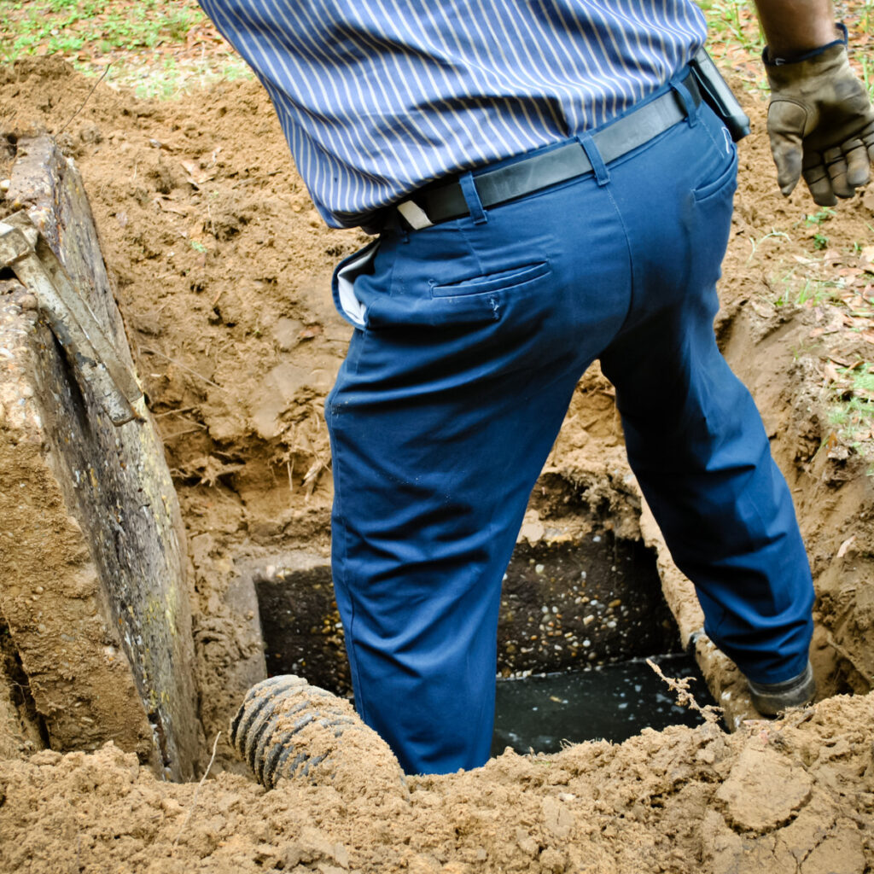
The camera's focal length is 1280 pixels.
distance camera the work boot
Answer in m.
Looks like 1.75 metres.

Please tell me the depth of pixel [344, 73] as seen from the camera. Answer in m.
It's roughly 1.28 metres from the lens.

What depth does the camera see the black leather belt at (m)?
About 1.29 metres.

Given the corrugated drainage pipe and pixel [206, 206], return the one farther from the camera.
The farther one is pixel [206, 206].

